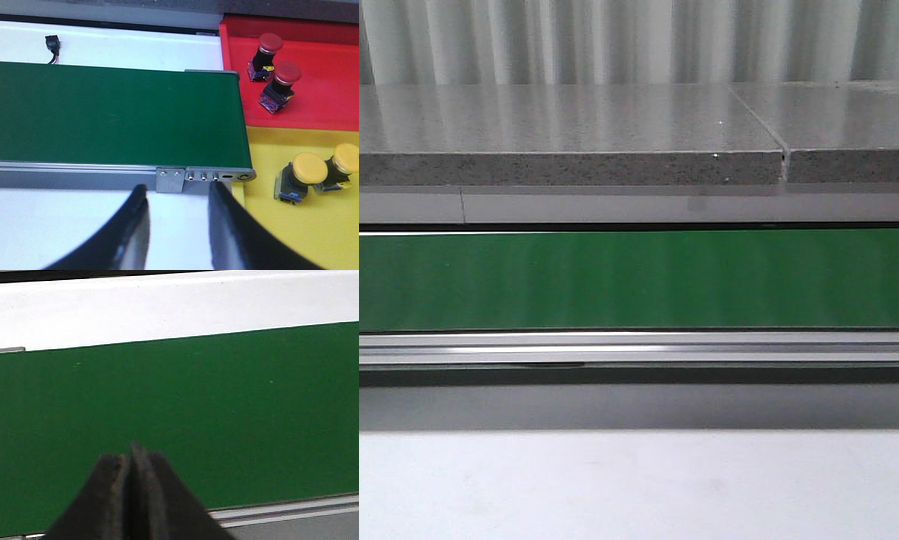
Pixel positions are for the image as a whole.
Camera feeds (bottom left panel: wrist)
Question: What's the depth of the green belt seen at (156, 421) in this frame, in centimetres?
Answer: Approx. 33.4 cm

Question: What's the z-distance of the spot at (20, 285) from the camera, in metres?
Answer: Approx. 0.522 m

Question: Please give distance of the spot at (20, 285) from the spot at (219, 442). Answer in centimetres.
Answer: Approx. 31.9 cm

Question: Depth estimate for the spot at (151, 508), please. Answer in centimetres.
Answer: Approx. 8.9 cm

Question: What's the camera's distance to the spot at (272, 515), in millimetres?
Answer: Approx. 311 mm

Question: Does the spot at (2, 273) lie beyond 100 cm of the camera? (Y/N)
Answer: N

